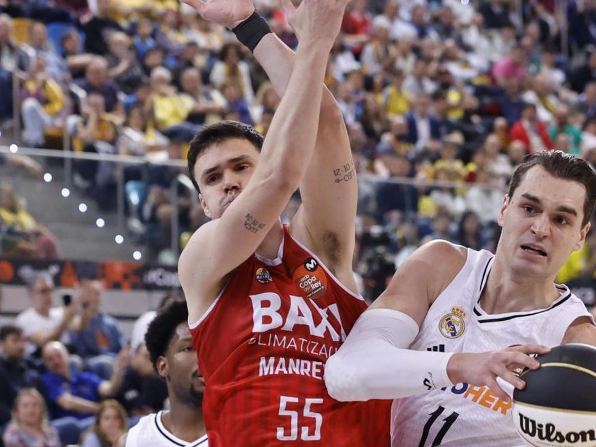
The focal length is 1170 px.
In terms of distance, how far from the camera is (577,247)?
459 cm

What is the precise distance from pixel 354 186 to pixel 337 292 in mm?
404

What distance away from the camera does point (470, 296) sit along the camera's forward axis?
4461mm

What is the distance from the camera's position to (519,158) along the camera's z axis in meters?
15.7

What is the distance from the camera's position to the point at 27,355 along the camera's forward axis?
9863 mm

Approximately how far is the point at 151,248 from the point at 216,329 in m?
7.54

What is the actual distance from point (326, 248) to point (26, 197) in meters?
7.06

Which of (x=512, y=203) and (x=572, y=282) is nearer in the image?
(x=512, y=203)

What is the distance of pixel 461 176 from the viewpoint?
1468 centimetres

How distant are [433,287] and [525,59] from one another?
15.9m

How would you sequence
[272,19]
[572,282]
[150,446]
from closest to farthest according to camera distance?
[150,446] → [572,282] → [272,19]

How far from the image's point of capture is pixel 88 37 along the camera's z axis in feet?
47.8

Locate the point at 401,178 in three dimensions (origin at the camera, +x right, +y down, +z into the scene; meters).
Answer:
(1.19, -0.52, 13.45)

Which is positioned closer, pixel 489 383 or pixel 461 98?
pixel 489 383

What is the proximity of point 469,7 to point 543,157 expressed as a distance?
16559mm

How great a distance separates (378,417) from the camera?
442cm

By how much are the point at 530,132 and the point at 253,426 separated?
1384 centimetres

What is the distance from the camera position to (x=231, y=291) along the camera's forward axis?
430 centimetres

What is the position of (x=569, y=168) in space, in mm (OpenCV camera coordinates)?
(1024, -208, 4400)

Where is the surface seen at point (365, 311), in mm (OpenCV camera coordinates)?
(251, 328, 4363)

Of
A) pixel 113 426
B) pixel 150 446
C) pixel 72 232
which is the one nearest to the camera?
pixel 150 446

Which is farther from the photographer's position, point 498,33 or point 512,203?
point 498,33

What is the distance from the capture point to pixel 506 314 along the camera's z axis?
14.4 feet
